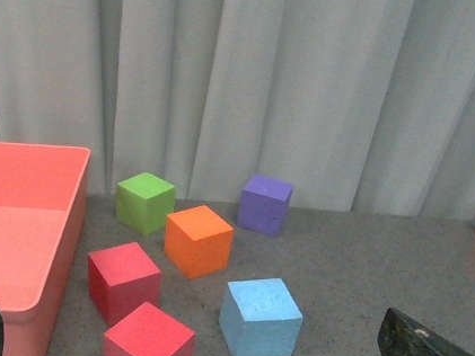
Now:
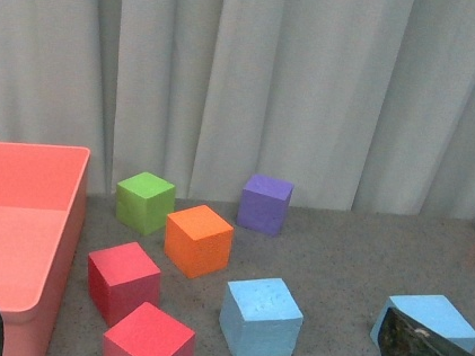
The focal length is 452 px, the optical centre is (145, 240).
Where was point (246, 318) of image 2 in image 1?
[246, 318]
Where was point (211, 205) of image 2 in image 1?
[211, 206]
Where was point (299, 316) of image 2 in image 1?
[299, 316]
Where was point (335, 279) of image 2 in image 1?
[335, 280]
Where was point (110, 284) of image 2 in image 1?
[109, 284]
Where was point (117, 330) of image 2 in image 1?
[117, 330]
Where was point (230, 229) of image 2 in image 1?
[230, 229]
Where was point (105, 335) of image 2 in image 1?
[105, 335]
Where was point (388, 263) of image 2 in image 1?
[388, 263]
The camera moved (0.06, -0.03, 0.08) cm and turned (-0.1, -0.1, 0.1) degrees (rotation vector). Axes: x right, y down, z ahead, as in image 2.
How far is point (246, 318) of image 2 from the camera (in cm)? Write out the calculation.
Match in image 1: (246, 318)
Lens distortion: small
Without the rotation = (246, 318) rotated by (0.1, 0.1, -0.1) degrees = (247, 317)
Shift in x = 247 − 246 = 1 px, too small to triangulate
Estimated depth ≈ 42.3 cm
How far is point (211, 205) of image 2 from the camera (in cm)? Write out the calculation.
Match in image 1: (211, 206)
Lens distortion: small
Without the rotation = (211, 206) rotated by (0.1, 0.1, -0.1) degrees = (212, 205)
Shift in x = 212 − 211 = 1 px, too small to triangulate
Estimated depth ≈ 71.7 cm
